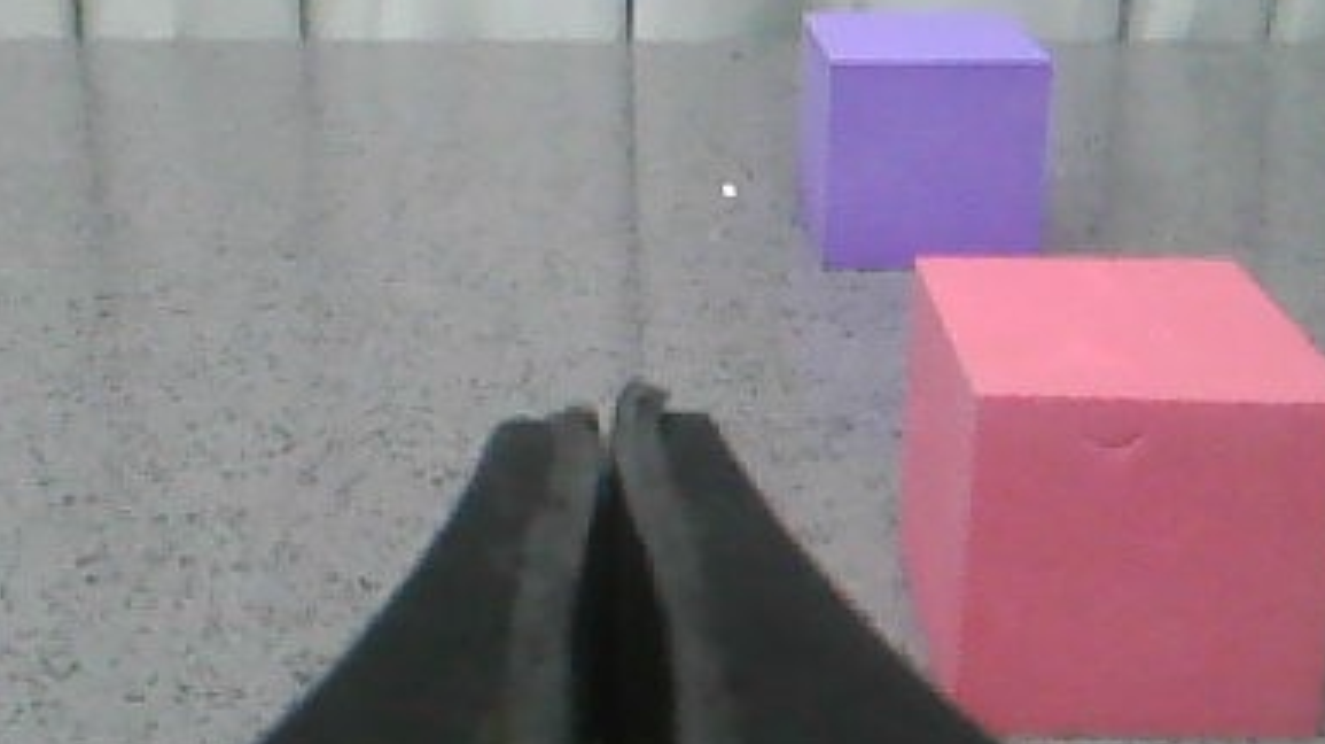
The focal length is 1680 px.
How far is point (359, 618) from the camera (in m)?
0.31
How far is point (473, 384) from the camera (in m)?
0.41
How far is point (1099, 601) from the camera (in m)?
0.27
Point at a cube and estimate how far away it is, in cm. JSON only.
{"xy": [1130, 439], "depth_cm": 26.2}
